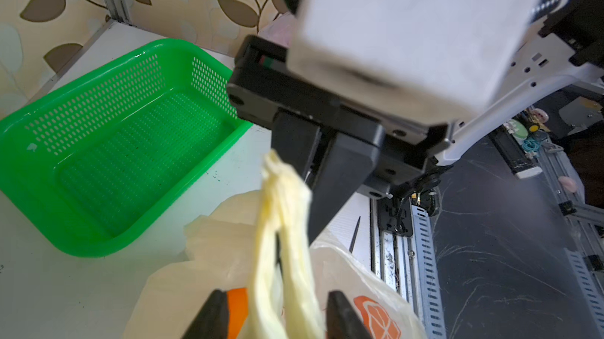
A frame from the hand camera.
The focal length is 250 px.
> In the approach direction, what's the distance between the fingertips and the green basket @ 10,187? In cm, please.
around 21.9 centimeters
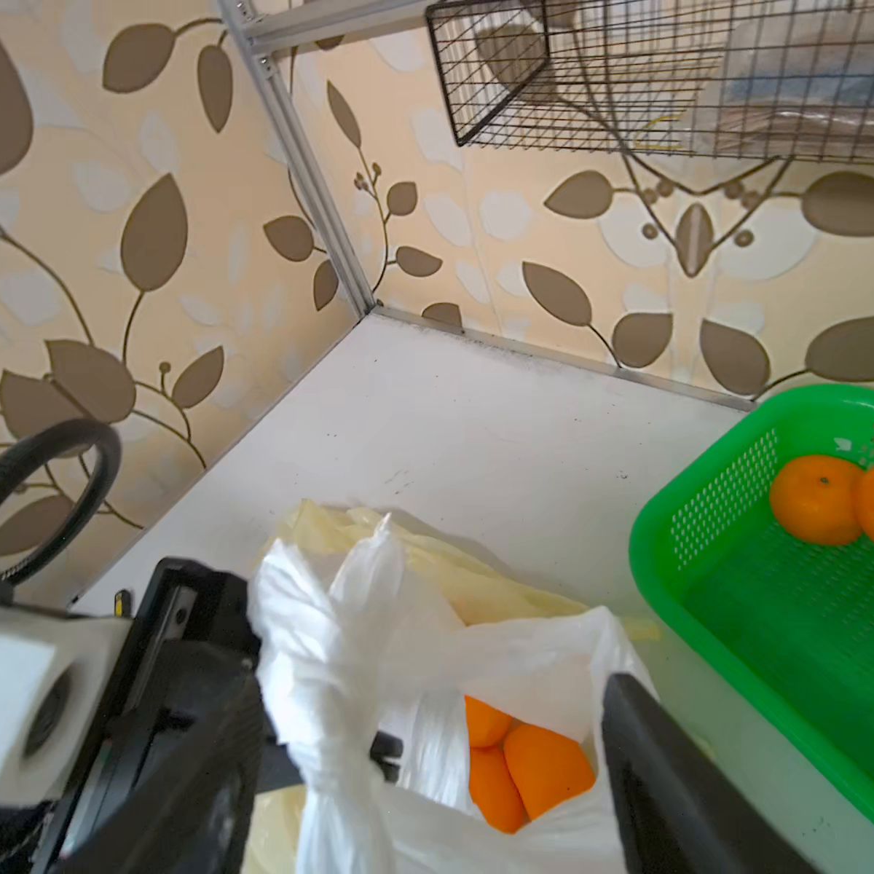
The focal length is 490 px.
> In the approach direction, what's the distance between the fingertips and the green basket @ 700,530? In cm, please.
around 29.5 centimeters
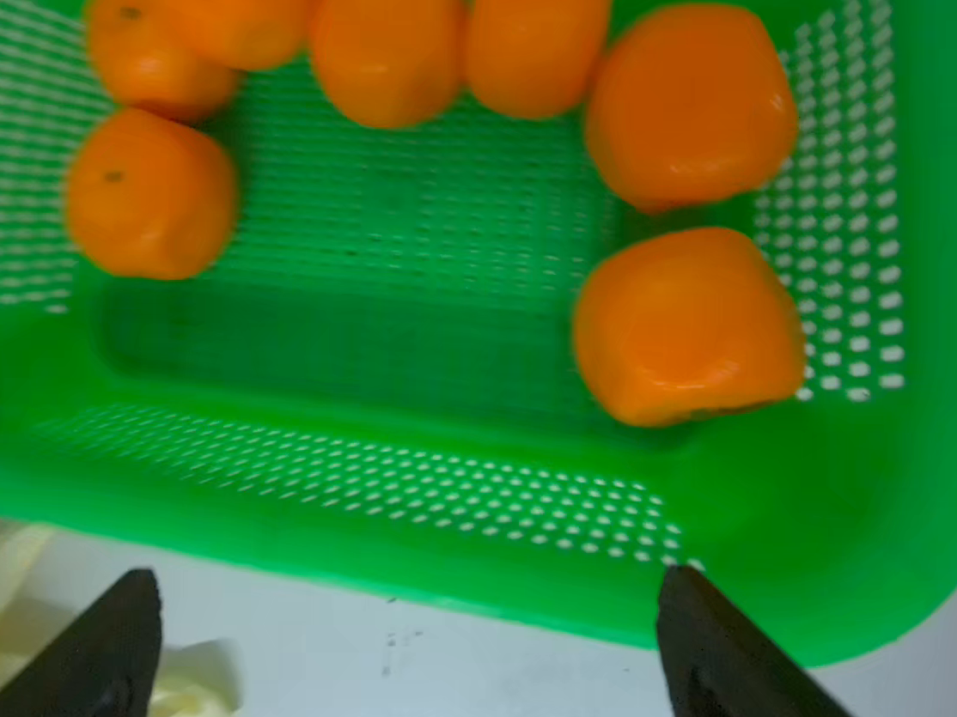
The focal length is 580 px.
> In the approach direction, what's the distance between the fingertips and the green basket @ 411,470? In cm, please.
around 10.8 centimeters
